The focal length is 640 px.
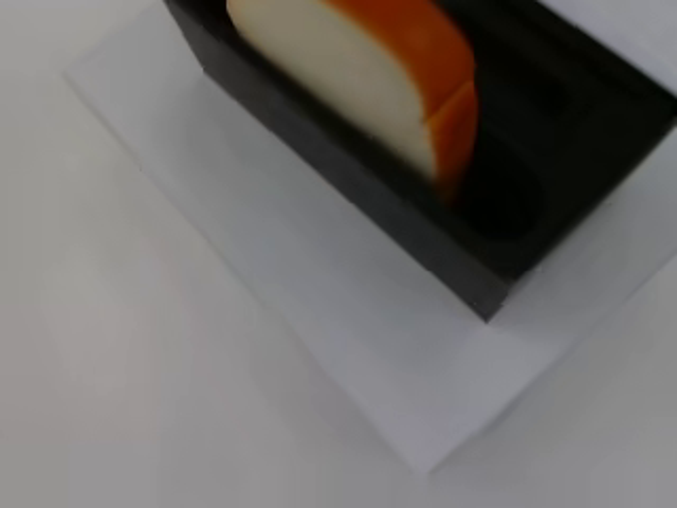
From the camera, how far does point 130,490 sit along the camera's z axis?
37.9 centimetres

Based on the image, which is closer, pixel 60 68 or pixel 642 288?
pixel 642 288

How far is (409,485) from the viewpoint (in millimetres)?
366

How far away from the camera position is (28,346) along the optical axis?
16.17 inches

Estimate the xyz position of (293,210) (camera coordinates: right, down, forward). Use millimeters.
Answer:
(-32, -29, 420)

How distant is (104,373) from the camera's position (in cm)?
40.1

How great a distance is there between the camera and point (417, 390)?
1.237 feet

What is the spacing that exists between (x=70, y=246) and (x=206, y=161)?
10.5cm

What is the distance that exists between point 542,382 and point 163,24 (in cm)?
35.5

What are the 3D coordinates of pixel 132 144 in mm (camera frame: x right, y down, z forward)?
(-144, -75, 445)

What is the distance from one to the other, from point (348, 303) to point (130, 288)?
0.465 ft

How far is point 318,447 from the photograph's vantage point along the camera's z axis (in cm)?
37.6

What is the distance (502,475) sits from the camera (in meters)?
0.363

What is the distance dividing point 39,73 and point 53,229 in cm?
12.4

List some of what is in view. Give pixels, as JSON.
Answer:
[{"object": "dark holder", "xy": [424, 227]}, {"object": "slice", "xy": [360, 73]}]

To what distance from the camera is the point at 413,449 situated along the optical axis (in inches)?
14.50

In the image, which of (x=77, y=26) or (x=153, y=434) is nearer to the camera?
(x=153, y=434)

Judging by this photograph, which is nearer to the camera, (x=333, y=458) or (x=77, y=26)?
(x=333, y=458)
